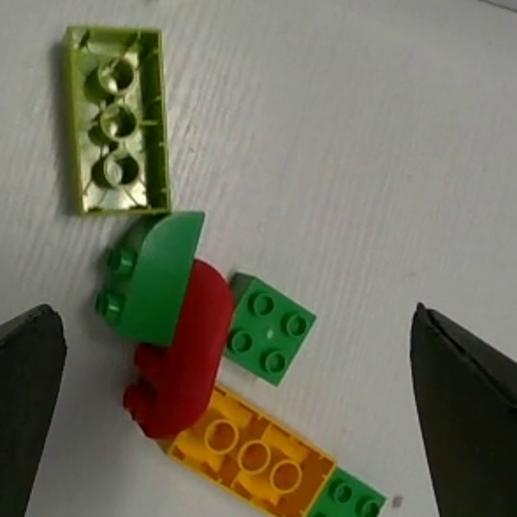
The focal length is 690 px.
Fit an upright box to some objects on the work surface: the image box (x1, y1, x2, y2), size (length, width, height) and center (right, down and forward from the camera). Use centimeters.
- green toy brick: [65, 26, 171, 215]; [6.5, 3.3, 2.0]; [-5.1, -4.8, 24.6] cm

